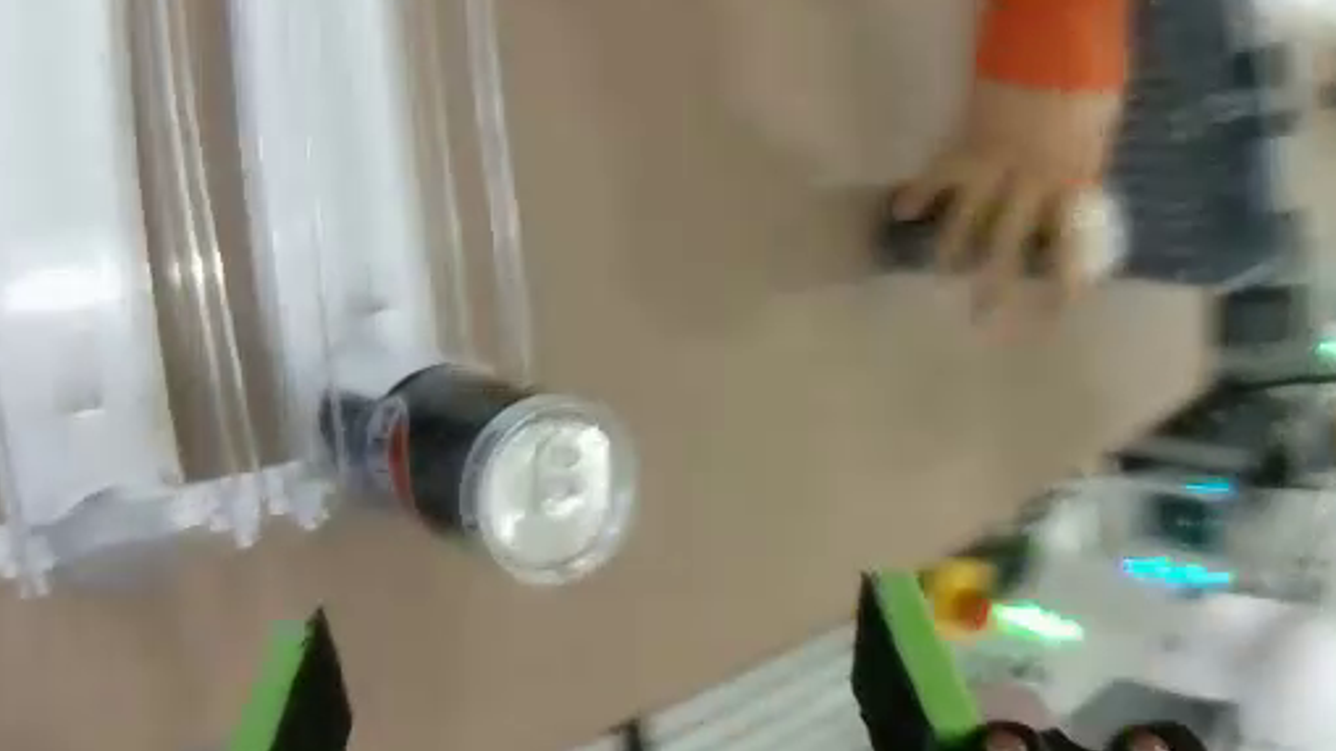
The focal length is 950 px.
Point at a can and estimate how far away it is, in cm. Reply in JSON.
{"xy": [523, 473], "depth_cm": 27.0}
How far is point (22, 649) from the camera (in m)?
0.320
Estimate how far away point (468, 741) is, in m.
0.435
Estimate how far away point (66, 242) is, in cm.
31.6
